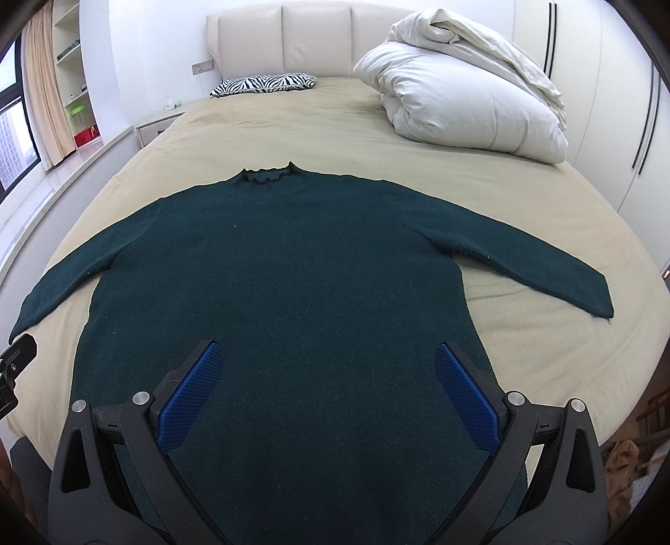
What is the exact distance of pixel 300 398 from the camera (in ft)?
0.601

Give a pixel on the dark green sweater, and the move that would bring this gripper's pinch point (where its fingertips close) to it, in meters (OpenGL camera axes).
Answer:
(293,273), offset (-0.040, 0.036, -0.140)

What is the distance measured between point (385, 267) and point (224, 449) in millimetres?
230

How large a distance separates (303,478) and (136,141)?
2145 mm

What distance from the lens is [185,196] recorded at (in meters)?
0.373

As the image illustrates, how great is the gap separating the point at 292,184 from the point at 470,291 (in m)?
0.298

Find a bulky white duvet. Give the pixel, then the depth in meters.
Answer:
(461, 100), 0.454 meters

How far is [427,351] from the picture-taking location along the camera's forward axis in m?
0.209

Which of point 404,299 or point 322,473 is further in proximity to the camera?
point 404,299

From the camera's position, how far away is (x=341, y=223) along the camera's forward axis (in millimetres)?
323

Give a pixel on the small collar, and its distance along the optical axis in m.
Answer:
(267, 174), 0.414 m

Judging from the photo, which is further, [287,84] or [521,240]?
[287,84]

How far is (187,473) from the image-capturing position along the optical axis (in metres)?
0.131

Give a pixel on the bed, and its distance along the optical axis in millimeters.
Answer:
[524,201], 410 millimeters

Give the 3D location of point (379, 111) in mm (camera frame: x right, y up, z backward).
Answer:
(171, 576, -798)

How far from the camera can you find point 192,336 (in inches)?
8.44

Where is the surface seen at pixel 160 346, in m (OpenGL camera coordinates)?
(-0.161, -0.070, -0.202)

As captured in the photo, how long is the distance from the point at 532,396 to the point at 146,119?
2.390 m

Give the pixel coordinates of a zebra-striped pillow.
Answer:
(264, 84)

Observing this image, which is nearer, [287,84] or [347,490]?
[347,490]

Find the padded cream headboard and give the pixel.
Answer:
(314,37)

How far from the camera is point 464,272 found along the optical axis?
276 millimetres

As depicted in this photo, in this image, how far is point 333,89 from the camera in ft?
3.637
